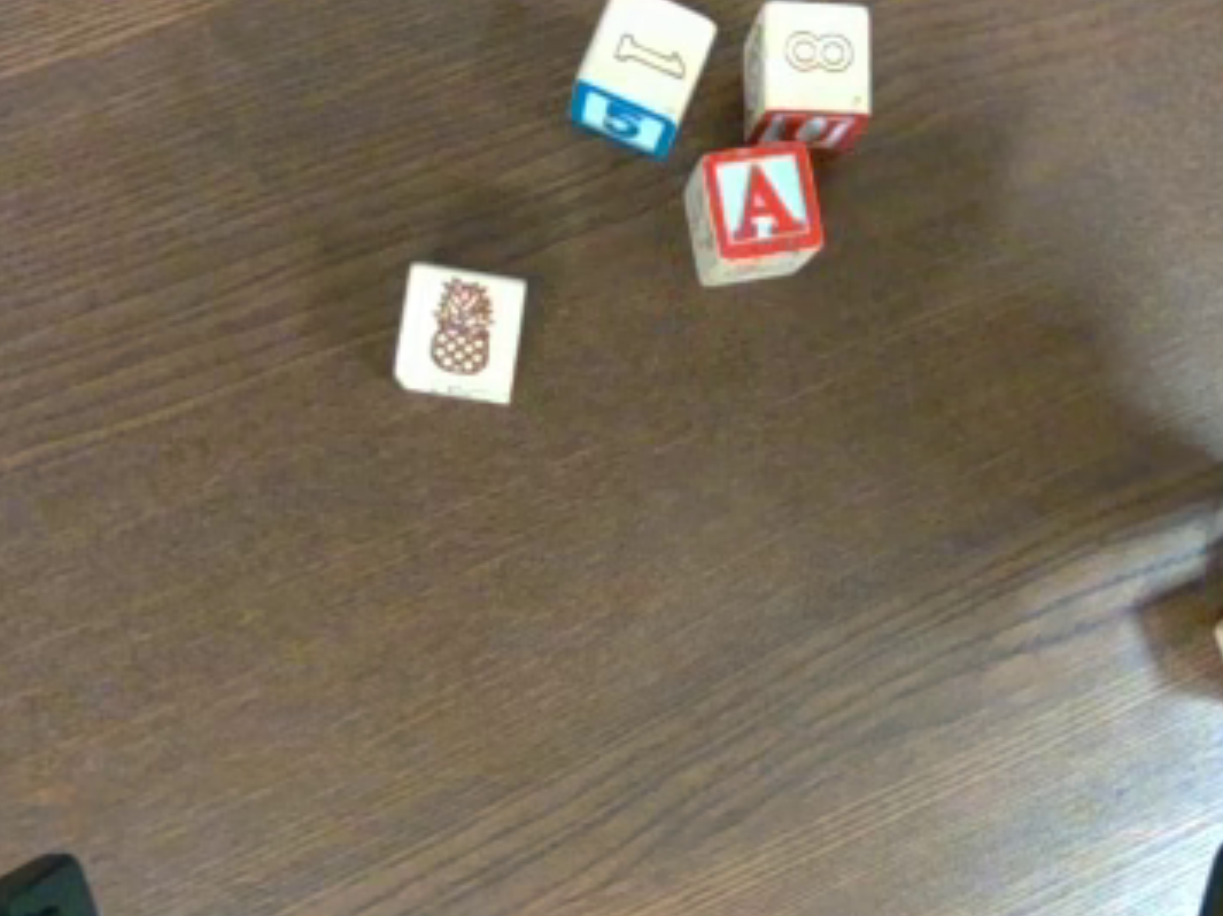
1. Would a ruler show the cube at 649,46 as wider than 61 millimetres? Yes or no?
No
